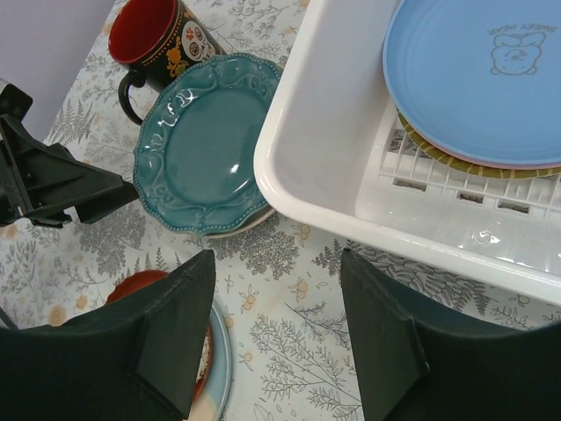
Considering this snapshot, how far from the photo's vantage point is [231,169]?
360 mm

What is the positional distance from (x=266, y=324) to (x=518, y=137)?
0.28 m

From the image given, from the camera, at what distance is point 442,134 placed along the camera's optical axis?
0.27 metres

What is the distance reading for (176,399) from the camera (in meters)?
0.09

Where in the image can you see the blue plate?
[483,69]

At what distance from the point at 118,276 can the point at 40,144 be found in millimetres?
202

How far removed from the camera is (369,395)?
0.329ft

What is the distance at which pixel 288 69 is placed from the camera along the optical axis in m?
0.21

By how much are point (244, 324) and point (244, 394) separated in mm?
68

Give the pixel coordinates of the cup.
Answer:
[153, 33]

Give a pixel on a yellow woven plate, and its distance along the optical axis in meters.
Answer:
(481, 170), 0.257 meters

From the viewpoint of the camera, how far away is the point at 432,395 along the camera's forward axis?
0.06m

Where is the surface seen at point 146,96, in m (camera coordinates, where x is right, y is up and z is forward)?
(-0.208, 0.178, 0.536)

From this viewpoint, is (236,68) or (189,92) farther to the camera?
(189,92)

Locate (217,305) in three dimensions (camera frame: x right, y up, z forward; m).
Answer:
(-0.071, -0.107, 0.386)

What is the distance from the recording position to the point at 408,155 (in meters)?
0.31

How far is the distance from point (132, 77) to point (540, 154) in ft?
1.32

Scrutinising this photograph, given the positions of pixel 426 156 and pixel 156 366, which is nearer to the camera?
pixel 156 366

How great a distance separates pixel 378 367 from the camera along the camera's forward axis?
0.300 feet

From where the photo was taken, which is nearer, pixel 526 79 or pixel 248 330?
pixel 526 79

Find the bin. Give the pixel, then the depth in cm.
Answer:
(324, 131), 24.6 cm
